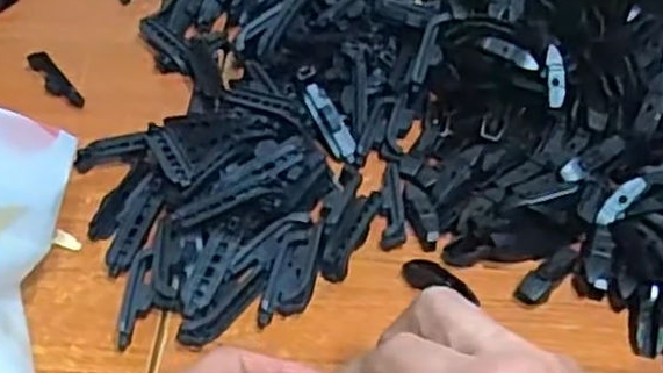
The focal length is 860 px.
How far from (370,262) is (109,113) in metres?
0.25

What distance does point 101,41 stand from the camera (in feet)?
2.37

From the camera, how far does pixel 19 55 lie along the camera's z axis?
697 mm

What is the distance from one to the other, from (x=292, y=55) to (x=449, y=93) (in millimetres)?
123

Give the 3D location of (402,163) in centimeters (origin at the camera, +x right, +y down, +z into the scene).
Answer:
(5.0, -1.6, 60.9)

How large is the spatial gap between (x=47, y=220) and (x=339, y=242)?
0.18 metres

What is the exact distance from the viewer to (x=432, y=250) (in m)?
0.56

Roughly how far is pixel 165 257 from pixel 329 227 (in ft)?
0.34

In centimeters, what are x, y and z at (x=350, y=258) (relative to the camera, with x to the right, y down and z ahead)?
(1.2, 4.6, 55.1)

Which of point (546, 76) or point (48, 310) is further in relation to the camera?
point (546, 76)

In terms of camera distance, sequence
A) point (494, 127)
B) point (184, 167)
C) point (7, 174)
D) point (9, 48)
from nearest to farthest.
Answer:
point (7, 174) < point (184, 167) < point (494, 127) < point (9, 48)

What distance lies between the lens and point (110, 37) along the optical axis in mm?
728

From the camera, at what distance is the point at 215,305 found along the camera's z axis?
0.51 metres

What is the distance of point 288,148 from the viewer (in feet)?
1.91

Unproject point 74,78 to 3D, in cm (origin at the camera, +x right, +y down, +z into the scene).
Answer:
(-20.6, -8.7, 68.1)

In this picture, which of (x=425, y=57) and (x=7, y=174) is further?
(x=425, y=57)

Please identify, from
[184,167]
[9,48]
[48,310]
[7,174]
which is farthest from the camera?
[9,48]

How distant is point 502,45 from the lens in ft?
2.17

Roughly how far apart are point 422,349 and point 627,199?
0.32 metres

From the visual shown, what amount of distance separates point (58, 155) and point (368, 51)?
24.8cm

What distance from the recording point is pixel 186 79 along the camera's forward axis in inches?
27.31

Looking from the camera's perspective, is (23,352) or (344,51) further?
(344,51)

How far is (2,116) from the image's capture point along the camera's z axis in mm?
448
